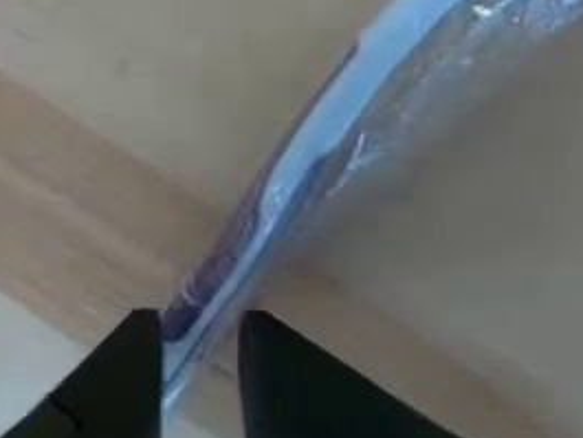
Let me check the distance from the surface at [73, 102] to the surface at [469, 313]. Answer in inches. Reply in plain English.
distance from the surface at [73, 102] to the surface at [469, 313] is roughly 2.7 inches
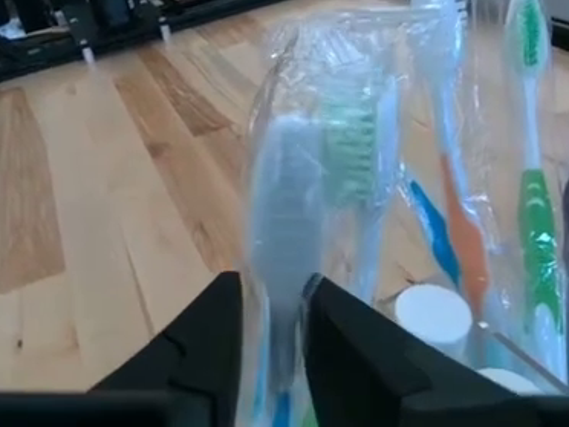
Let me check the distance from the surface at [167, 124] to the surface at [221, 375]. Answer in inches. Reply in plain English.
distance from the surface at [167, 124] to the surface at [221, 375] is roughly 17.0 inches
